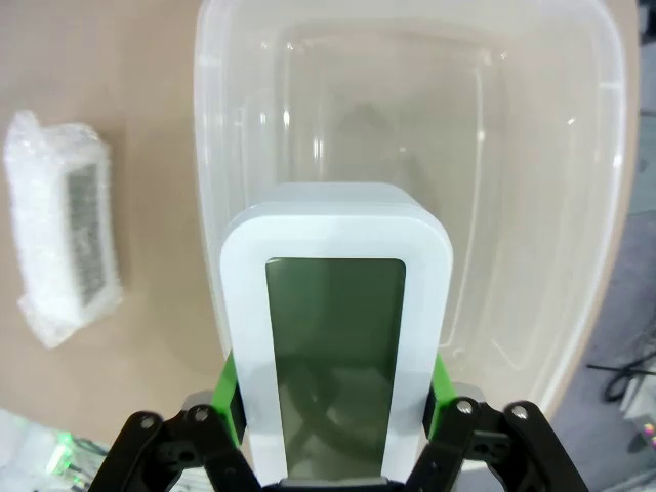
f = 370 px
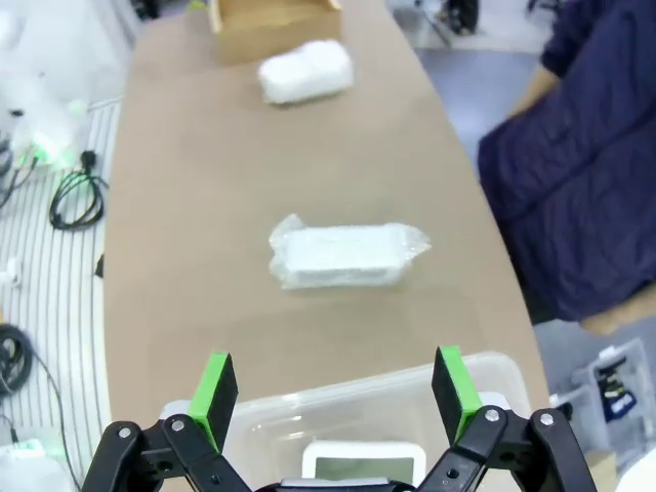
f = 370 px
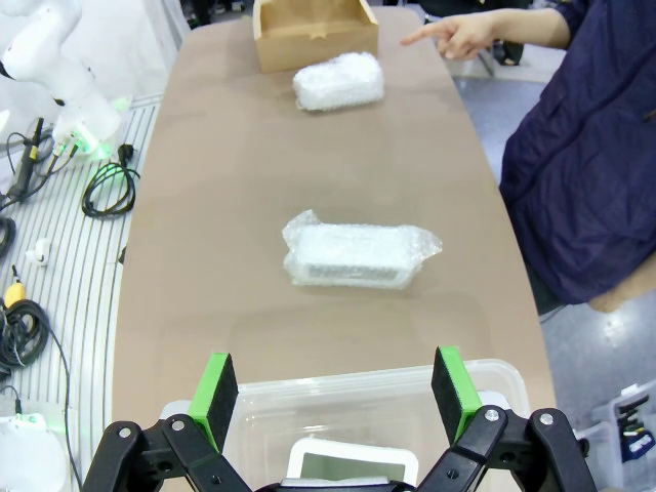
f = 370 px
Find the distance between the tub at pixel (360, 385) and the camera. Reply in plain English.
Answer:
From where the picture was taken, the tub at pixel (360, 385) is about 347 millimeters away.
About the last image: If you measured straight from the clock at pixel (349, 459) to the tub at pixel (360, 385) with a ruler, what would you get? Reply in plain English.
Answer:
Going straight from the clock at pixel (349, 459) to the tub at pixel (360, 385) covers 89 millimeters.
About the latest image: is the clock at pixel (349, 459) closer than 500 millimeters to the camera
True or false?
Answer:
True.
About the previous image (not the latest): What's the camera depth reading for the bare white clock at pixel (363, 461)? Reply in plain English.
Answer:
From the lens, the bare white clock at pixel (363, 461) is about 364 millimeters away.
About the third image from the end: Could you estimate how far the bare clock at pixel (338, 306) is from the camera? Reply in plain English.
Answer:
The camera is separated from the bare clock at pixel (338, 306) by 100 millimeters.
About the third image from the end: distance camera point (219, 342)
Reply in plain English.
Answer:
The z-distance from the camera to point (219, 342) is 330 millimeters.
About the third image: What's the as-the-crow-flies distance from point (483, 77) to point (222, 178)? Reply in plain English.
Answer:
The distance from point (483, 77) to point (222, 178) is 2073 millimeters.
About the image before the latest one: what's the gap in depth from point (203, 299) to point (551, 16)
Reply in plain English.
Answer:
The distance from the camera to point (551, 16) exceeds that to point (203, 299) by 1896 millimeters.
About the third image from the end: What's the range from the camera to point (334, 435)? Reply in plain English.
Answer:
The camera is separated from point (334, 435) by 118 millimeters.
